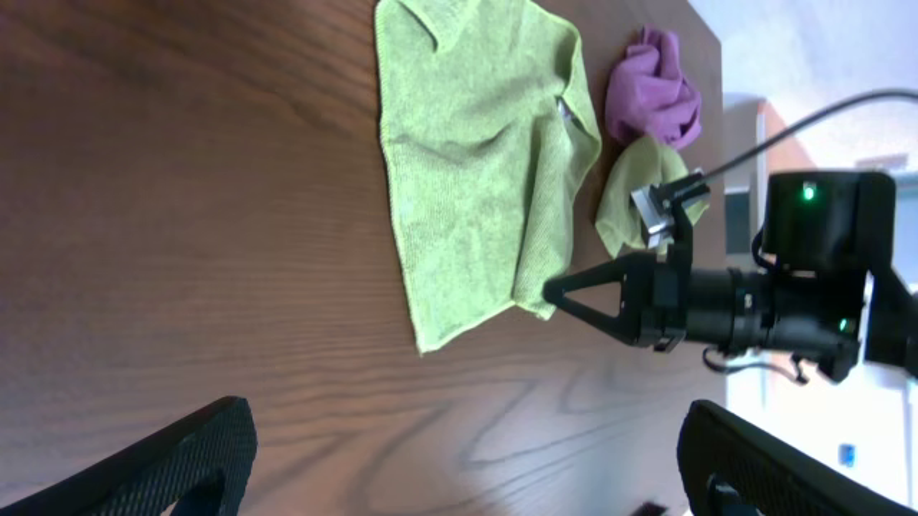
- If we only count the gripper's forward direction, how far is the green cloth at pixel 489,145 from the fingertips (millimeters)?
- 300 mm from the fingertips.
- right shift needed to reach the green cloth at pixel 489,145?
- yes
